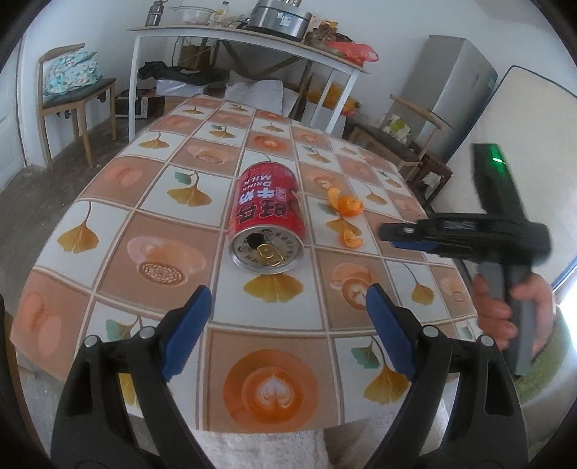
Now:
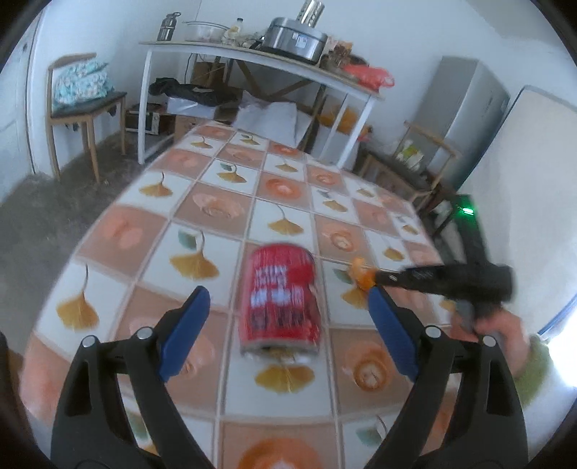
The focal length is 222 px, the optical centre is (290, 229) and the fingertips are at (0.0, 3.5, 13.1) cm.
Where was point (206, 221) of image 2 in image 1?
[199, 165]
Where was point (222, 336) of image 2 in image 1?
[213, 249]
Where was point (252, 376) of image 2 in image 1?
[241, 285]
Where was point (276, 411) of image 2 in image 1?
[266, 321]
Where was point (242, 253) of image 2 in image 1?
[232, 188]
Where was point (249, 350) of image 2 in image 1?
[238, 260]
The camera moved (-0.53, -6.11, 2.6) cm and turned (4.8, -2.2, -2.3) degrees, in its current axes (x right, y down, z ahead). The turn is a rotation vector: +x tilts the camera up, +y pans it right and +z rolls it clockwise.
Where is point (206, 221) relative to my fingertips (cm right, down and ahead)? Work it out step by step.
Same point in image 1: (199, 165)
Lens distortion: too large to triangulate
Depth by eye ≈ 26.8 cm
Right of the camera ≈ -10.7 cm
Down from the camera ≈ -1.0 cm
From the fingertips = (right, down, depth) - fingertips = (-10.7, -1.0, 26.8) - (0.0, 3.5, 13.1) = (-10.7, -4.5, 13.7) cm
Would closing now pinch that exact spot? no
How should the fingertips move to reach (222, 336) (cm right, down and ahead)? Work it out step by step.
Same point in image 1: (213, 249)
Lens distortion: too large to triangulate
Depth by eye ≈ 17.2 cm
Right of the camera ≈ -5.9 cm
Down from the camera ≈ 9.3 cm
From the fingertips = (right, down, depth) - fingertips = (-5.9, 9.3, 17.2) - (0.0, 3.5, 13.1) = (-5.9, 5.8, 4.1) cm
Would closing now pinch that exact spot? no
